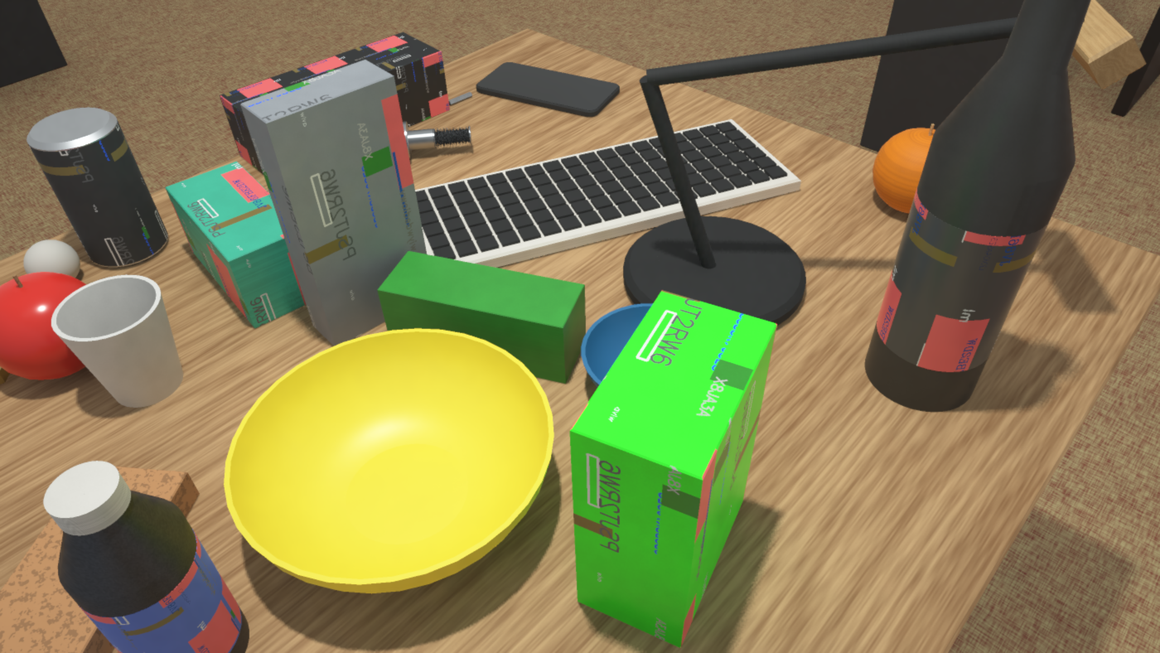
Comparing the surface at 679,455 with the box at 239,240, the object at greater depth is the box at 239,240.
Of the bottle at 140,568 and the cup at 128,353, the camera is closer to the bottle.
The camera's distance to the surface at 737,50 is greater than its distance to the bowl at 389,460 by 189 cm.
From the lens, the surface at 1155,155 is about 194 cm away.
